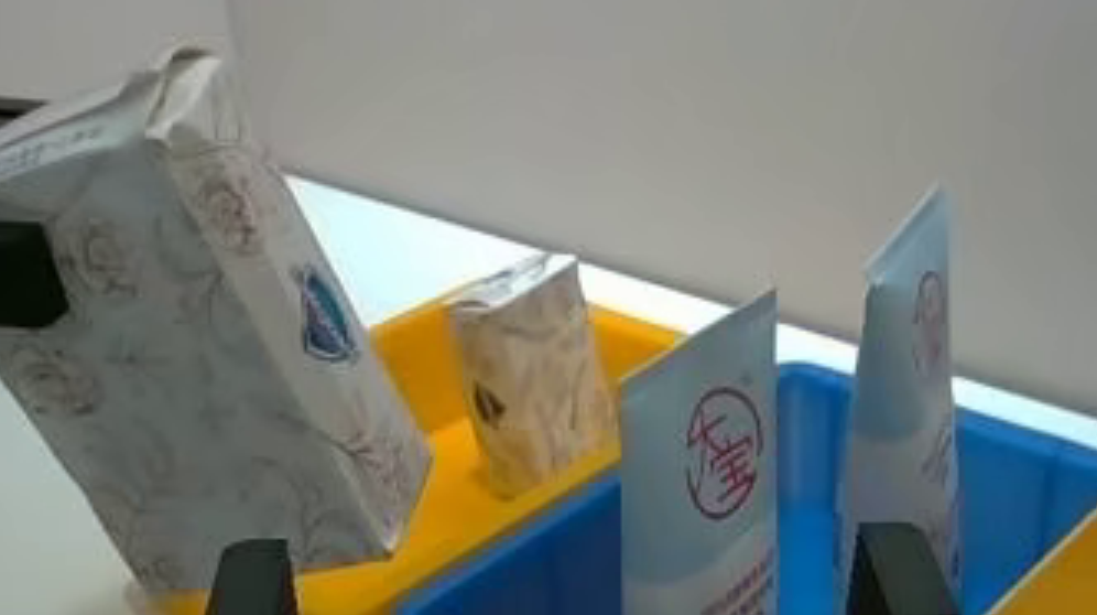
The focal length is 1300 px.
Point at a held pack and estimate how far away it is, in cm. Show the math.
Position in the image: (203, 345)
Edge pixels: (35, 427), (331, 266)
Span in the image = sqrt((331 - 35)**2 + (427 - 266)**2) = 337 px
Real span ~ 6.9 cm
Distance = focal length * real span / span in the image = 1300 * 6.9 / 337 = 26.6 cm
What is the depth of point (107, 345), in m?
0.254
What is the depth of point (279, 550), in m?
0.171
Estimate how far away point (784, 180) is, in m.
0.692
